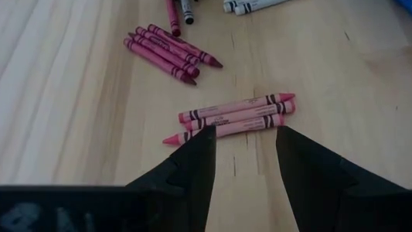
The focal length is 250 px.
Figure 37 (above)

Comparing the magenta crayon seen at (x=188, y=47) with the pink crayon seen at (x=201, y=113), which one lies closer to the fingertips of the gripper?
pink crayon

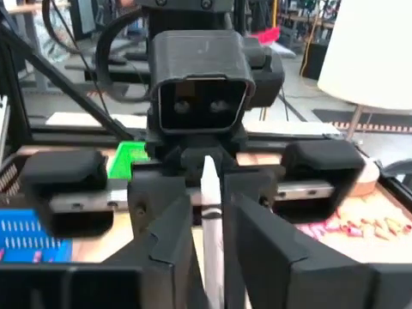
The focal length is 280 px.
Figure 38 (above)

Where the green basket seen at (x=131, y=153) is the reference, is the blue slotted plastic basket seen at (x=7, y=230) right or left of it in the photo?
left

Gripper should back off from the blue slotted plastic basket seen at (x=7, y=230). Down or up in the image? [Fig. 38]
up

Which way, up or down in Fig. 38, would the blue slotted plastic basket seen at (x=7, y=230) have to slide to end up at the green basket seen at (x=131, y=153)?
up

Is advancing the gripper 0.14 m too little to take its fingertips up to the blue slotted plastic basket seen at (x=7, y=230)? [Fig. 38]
yes

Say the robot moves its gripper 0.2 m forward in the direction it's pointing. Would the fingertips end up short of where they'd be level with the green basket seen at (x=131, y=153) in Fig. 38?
yes

